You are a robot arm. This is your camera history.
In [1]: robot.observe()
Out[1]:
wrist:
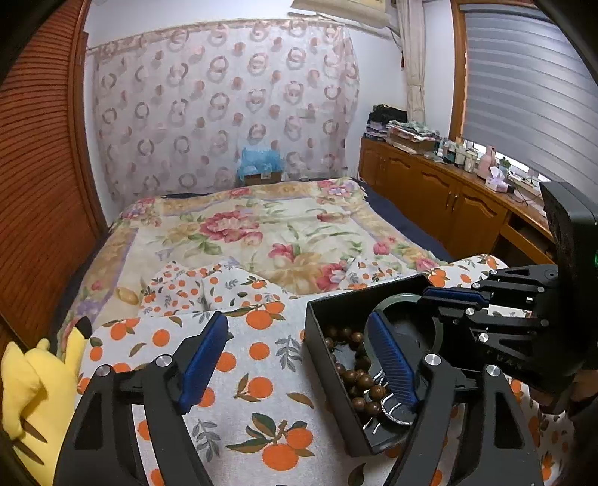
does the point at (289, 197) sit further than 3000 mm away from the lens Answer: No.
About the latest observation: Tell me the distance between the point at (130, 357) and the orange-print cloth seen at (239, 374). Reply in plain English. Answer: Approximately 123 mm.
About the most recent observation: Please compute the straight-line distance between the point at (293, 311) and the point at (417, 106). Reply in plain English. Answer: I get 2135 mm.
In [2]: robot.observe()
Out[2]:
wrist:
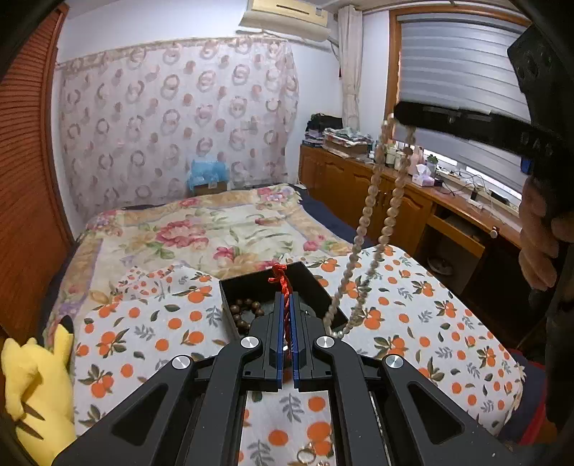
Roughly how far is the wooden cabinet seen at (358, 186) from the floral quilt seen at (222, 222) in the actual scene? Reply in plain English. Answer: They're about 1091 mm apart.
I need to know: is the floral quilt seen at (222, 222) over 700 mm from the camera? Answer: Yes.
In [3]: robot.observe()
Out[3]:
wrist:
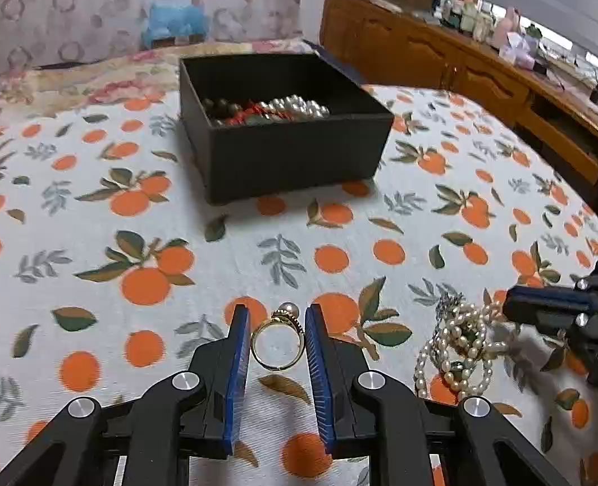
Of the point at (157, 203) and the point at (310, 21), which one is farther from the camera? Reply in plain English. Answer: That would be the point at (310, 21).
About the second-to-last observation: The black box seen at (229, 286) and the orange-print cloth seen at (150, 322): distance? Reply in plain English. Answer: roughly 140 mm
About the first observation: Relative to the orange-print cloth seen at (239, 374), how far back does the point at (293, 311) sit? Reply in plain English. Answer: Something like 61 mm.
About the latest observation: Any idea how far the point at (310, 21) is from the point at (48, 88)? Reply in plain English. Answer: Just about 1727 mm.
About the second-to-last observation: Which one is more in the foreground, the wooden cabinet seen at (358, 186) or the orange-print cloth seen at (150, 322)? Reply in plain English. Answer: The orange-print cloth is the nearer one.
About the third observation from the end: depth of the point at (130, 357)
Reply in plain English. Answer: Approximately 174 mm.
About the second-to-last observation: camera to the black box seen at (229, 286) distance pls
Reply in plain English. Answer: About 295 mm.
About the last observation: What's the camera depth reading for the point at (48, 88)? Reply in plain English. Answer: Roughly 898 mm.
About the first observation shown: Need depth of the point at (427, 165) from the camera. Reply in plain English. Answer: Maybe 1345 mm.
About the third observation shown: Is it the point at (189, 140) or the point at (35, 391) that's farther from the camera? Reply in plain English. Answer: The point at (189, 140) lies farther out.
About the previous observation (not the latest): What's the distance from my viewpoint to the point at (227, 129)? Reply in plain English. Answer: Looks like 1787 mm.
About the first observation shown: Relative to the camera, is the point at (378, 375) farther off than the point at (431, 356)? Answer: Yes.
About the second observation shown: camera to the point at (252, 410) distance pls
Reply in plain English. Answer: About 194 mm from the camera.
